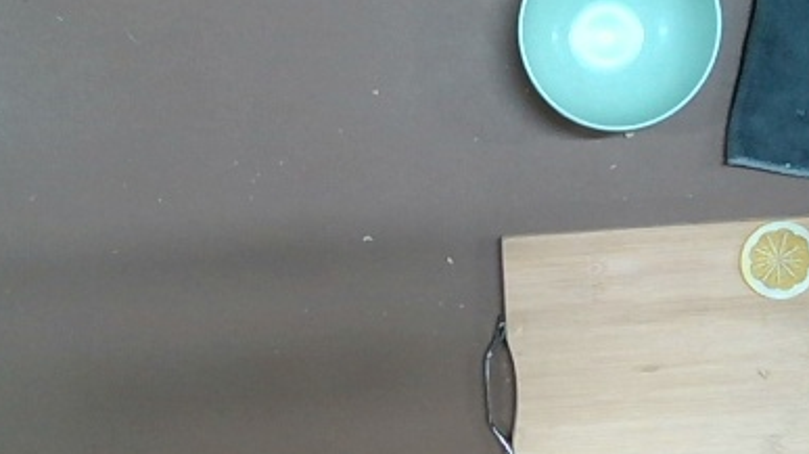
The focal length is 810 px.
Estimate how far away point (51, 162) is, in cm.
60.8
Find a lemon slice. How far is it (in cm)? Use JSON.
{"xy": [780, 254], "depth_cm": 59.5}
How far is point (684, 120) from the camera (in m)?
0.592
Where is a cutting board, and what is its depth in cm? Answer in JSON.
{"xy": [674, 386], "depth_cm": 61.5}
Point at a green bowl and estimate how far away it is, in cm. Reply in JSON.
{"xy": [621, 13], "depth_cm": 57.2}
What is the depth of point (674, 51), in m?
0.564
